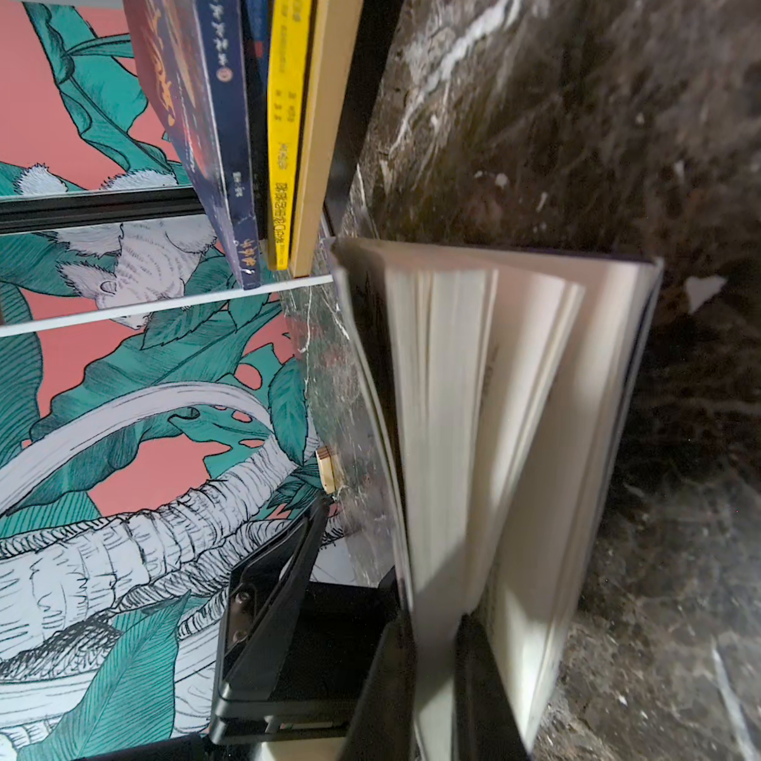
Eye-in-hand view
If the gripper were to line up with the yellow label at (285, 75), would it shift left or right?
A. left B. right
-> A. left
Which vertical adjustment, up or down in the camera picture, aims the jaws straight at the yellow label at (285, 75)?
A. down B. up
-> B. up
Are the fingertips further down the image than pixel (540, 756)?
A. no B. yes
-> A. no
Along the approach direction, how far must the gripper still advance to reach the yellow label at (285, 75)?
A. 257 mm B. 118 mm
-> B. 118 mm
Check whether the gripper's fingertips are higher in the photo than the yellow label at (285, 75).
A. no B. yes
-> A. no
